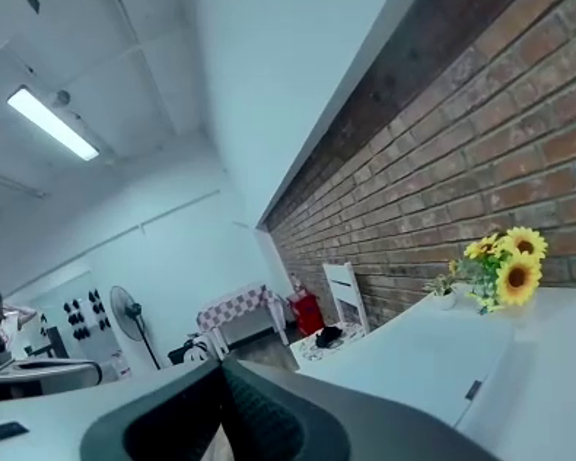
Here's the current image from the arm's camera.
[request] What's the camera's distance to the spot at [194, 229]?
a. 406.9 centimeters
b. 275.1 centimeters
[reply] b. 275.1 centimeters
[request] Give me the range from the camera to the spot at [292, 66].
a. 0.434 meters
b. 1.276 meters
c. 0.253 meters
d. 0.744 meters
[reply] d. 0.744 meters
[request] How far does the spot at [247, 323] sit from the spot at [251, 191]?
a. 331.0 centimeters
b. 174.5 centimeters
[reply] b. 174.5 centimeters
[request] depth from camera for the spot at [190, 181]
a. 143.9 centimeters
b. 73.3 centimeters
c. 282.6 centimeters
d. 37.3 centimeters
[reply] c. 282.6 centimeters
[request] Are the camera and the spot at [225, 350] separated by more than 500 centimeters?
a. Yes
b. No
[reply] b. No
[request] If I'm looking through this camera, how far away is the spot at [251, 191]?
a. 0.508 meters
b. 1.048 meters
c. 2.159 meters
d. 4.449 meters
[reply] c. 2.159 meters
